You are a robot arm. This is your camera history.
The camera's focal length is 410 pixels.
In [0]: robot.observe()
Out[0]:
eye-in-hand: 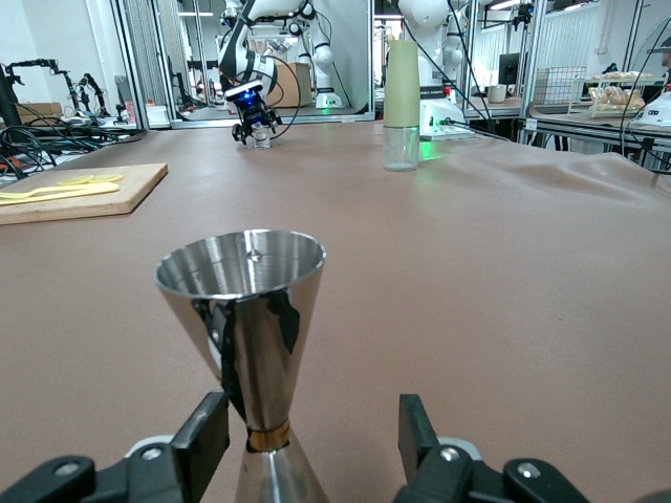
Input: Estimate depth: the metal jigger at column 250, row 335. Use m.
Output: 0.100
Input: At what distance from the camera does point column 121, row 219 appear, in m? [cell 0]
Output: 0.557
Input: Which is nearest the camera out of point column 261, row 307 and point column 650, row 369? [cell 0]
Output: point column 261, row 307
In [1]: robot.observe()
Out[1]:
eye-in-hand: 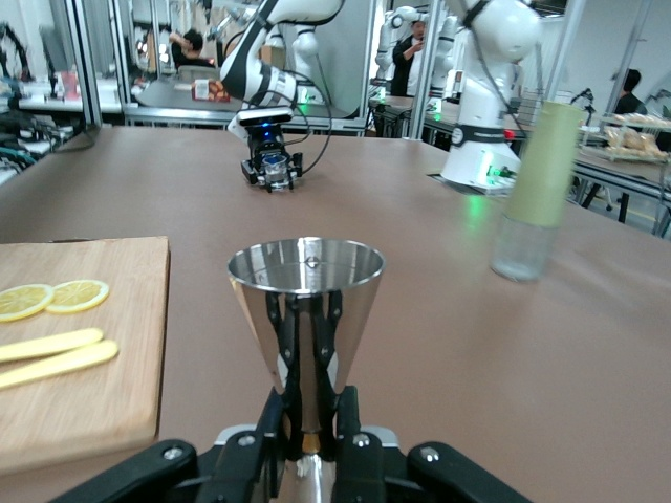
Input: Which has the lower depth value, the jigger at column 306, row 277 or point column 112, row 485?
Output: point column 112, row 485
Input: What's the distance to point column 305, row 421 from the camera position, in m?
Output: 0.119
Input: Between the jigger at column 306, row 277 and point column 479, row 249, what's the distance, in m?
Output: 0.594
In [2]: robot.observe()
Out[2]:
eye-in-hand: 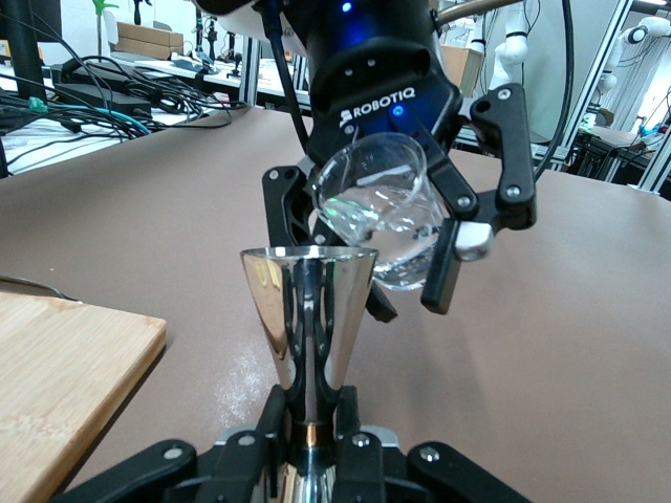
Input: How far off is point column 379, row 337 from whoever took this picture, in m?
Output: 0.326
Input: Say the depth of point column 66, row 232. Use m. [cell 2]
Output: 0.383
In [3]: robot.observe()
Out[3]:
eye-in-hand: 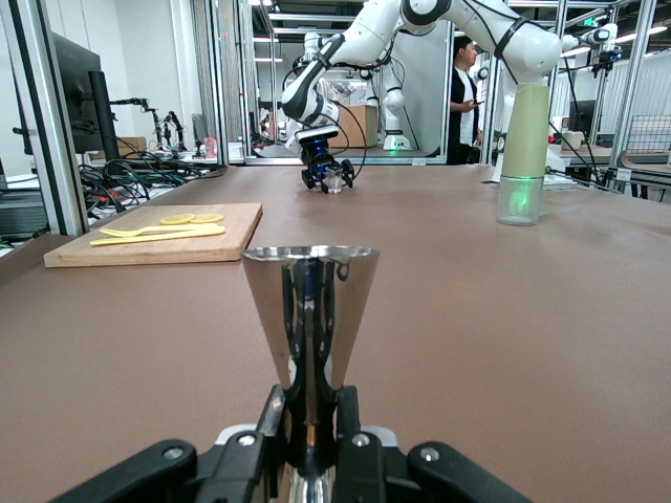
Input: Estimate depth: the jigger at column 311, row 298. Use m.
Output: 0.116
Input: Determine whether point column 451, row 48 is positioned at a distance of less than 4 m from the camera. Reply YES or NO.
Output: YES.
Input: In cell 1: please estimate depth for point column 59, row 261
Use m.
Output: 0.464
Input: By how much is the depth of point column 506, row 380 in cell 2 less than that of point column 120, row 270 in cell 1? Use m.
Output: 0.151
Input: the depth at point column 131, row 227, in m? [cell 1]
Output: 0.617
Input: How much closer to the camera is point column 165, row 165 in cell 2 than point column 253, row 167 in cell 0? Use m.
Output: 0.291
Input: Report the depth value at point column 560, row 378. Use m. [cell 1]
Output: 0.387
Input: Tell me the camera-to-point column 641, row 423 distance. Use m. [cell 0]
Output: 0.202
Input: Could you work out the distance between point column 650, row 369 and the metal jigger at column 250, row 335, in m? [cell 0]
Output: 0.256
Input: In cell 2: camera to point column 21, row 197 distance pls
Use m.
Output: 0.429
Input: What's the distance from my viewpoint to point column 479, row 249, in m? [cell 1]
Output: 0.666
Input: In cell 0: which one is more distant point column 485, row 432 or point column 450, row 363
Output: point column 450, row 363
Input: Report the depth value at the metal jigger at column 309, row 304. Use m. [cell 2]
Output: 0.116
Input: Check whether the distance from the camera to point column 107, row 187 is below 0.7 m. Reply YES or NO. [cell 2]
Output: YES.
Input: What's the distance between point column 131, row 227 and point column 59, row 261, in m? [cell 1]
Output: 0.161
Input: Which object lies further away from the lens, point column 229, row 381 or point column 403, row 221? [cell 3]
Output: point column 403, row 221
